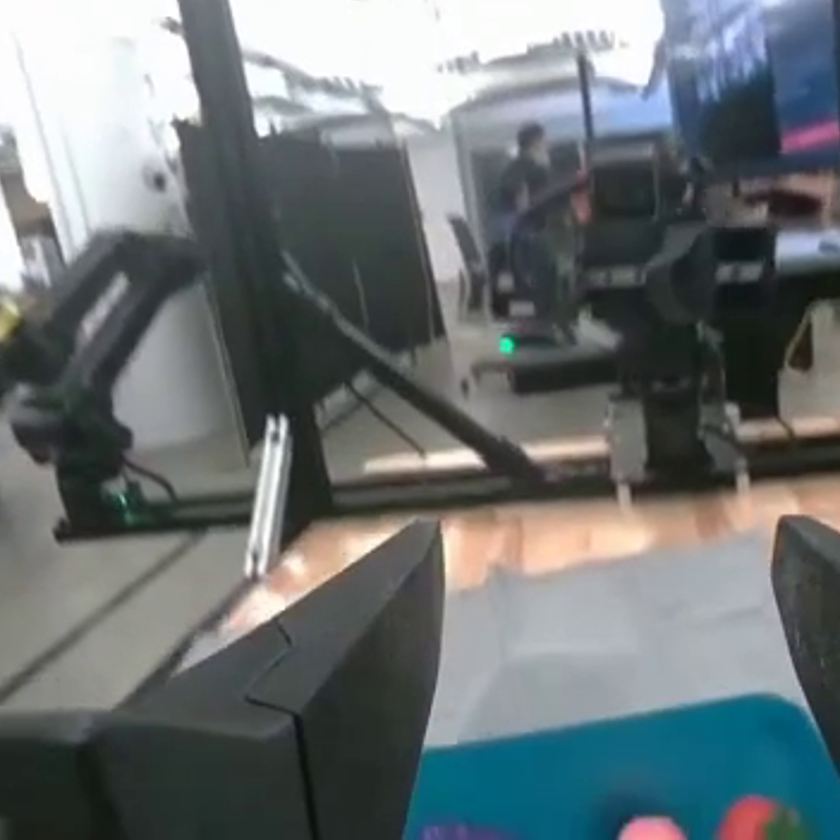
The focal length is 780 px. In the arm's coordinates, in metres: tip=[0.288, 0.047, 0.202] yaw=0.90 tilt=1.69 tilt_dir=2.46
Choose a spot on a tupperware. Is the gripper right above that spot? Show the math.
Tupperware: at (630, 781)
Going straight down, the gripper lands: below the picture
Gap right in the picture ≈ 0.014 m
Gap up in the picture ≈ 0.168 m
Picture right, in the arm's axes = (cos(yaw), sin(yaw)) = (cos(0.90), sin(0.90)) = (0.622, 0.783)
Picture up, in the arm's axes = (-sin(yaw), cos(yaw)) = (-0.783, 0.622)
Move = gap right × picture right + gap up × picture up = 0.014 × (0.622, 0.783) + 0.168 × (-0.783, 0.622) = (-0.123, 0.115) m
Target = tip + move = (0.288, 0.047) + (-0.123, 0.115) = (0.165, 0.162) m
Length of the move = √((-0.123)² + 0.115²) = 0.168 m
Lined up (within 0.02 m)? 0.168 ≥ 0.02, so no
